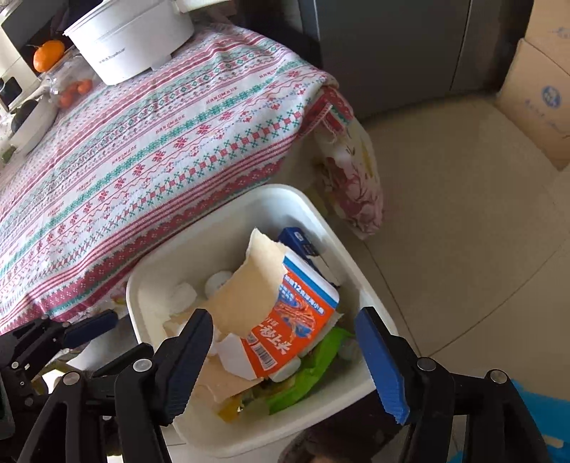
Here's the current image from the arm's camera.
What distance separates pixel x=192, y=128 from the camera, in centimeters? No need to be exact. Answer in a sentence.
Relative to the camera, pixel x=192, y=128 sits at a depth of 25cm.
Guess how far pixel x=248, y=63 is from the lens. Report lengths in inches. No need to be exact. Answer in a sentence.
Seen from the camera, pixel x=248, y=63 lies at a depth of 11in.
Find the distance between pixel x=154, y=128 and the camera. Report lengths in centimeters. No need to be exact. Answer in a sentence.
The z-distance from the camera to pixel x=154, y=128 is 27cm.
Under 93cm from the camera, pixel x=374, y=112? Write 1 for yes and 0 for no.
1
